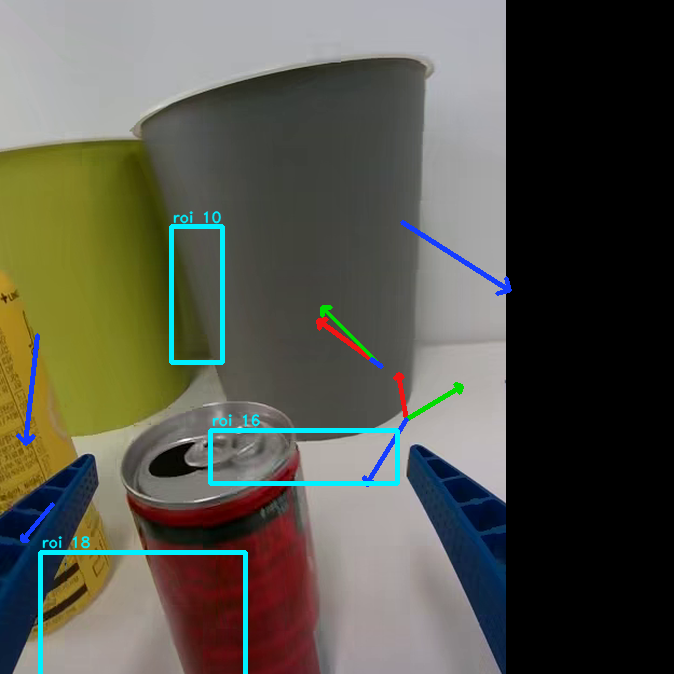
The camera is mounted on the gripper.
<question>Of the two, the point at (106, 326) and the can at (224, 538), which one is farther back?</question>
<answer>the point at (106, 326)</answer>
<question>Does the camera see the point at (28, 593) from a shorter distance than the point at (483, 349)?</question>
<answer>yes</answer>
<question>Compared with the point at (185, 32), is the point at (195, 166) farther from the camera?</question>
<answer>no</answer>
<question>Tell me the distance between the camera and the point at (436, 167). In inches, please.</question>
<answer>14.8 inches</answer>
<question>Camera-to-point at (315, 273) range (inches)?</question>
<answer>10.0 inches</answer>
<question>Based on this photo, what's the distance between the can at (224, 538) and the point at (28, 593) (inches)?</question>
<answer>1.8 inches</answer>
